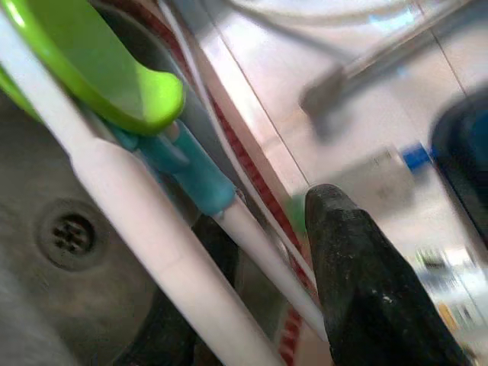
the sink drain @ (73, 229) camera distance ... 35.7 centimetres
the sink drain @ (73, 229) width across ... 7.5 centimetres
